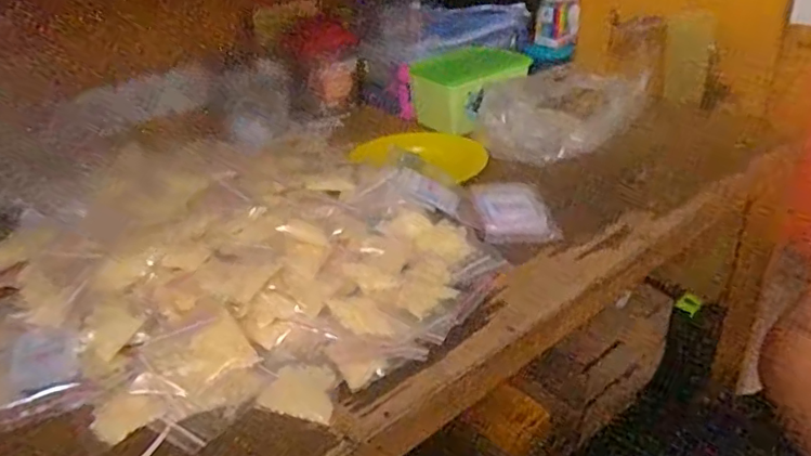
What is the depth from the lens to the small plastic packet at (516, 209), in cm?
78.8
